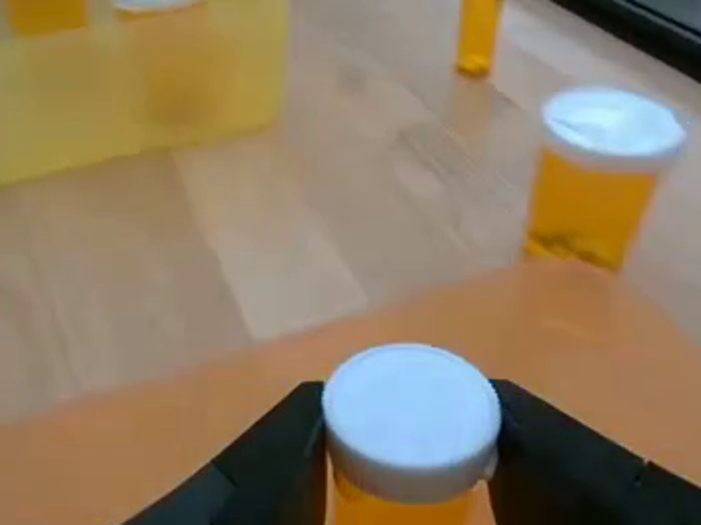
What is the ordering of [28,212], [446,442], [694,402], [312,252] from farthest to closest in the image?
[28,212] → [312,252] → [694,402] → [446,442]

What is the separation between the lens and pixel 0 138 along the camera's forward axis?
0.939ft

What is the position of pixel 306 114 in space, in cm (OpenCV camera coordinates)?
(-2.4, -8.0, 35.4)

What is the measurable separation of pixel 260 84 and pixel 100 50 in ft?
0.25

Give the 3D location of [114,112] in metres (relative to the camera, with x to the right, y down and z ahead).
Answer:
(-0.110, -0.069, 0.301)

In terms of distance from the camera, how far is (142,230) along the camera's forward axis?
278 mm

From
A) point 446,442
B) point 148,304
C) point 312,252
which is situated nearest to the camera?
point 446,442

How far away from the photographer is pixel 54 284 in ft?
0.82

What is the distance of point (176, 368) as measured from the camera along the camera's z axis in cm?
22.0

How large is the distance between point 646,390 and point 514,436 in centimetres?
14.9

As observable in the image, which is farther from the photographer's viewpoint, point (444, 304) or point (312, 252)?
point (312, 252)

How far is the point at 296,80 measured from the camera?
38.5 cm

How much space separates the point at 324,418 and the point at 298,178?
226mm

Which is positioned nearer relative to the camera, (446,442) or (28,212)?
(446,442)

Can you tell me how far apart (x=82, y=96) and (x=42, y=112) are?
1.9 centimetres

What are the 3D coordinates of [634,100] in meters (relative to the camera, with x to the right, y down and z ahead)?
(0.097, -0.055, 0.226)

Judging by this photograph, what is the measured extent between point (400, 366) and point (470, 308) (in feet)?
0.48

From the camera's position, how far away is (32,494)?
0.602 ft

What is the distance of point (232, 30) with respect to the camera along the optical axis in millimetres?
299

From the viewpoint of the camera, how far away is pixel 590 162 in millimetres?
206

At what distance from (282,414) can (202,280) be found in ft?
0.56

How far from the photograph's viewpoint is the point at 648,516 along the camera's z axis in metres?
0.06

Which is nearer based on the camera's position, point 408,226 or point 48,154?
point 408,226
